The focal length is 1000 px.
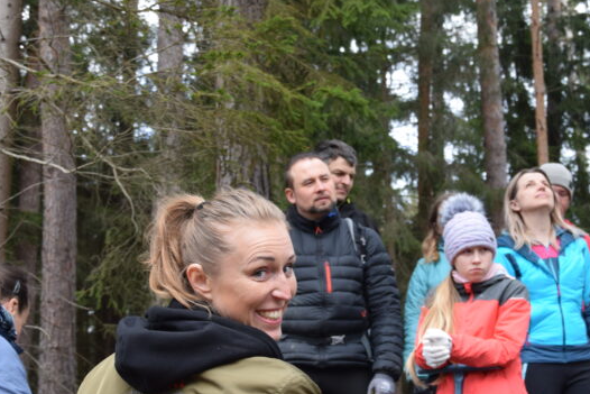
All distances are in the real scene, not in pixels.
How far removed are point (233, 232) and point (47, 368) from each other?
9.56m

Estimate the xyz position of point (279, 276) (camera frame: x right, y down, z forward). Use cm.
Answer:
(-4, 19, 239)

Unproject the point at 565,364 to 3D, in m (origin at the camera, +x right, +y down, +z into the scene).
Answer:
(1.46, 0.90, 5.22)

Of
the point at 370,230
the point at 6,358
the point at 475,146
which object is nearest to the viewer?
the point at 6,358

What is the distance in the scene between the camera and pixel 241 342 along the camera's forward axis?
2.15 metres

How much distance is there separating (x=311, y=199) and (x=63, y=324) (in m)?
7.48

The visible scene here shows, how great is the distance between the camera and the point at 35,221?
49.5ft

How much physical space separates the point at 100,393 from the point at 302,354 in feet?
9.38

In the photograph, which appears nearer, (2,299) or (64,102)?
(2,299)

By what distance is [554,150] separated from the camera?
53.9ft

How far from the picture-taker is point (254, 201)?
8.06ft

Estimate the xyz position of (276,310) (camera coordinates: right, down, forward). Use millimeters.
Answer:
(-44, 270, 2386)

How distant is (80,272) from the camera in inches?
656

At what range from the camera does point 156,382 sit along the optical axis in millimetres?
2139

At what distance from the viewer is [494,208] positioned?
13.3 metres

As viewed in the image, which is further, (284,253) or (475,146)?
(475,146)

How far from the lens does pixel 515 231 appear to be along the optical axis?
579cm

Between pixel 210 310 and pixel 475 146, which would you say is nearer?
pixel 210 310

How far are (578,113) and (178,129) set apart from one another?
1153 centimetres

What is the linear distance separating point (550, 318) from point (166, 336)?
3.59m

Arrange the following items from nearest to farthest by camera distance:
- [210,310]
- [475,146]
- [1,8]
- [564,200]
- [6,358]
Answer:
[210,310], [6,358], [564,200], [1,8], [475,146]

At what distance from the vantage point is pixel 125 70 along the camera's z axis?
23.6ft

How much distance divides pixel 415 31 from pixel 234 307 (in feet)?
41.5
